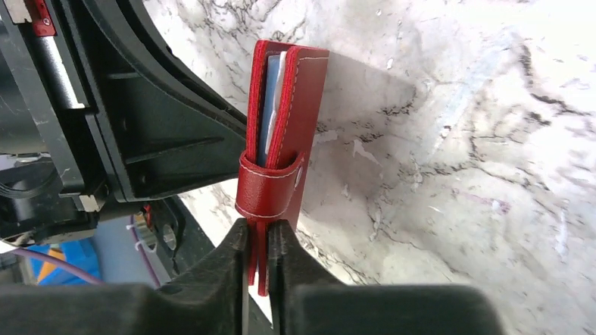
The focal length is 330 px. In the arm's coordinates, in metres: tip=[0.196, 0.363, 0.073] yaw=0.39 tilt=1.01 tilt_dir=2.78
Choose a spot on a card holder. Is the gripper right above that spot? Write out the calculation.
Card holder: at (295, 114)
Spot straight below the gripper: (344, 198)
Error right in the picture ~ 0.021 m, ignoring height (the point only appears left of the landing spot because of the viewpoint)
Error up in the picture ~ 0.050 m
Picture right, in the arm's axes = (cos(yaw), sin(yaw)) = (cos(0.39), sin(0.39)) = (0.925, 0.380)
Picture up, in the arm's axes = (-sin(yaw), cos(yaw)) = (-0.380, 0.925)
Move = error right * picture right + error up * picture up = 0.021 * (0.925, 0.380) + 0.050 * (-0.380, 0.925) = (0.000, 0.054) m
Goal = tip + move = (0.196, 0.363) + (0.000, 0.054) = (0.196, 0.417) m
Length of the move = sqrt(0.000**2 + 0.054**2) = 0.054 m
Lined up (within 0.02 m)? 0.054 >= 0.02, so no
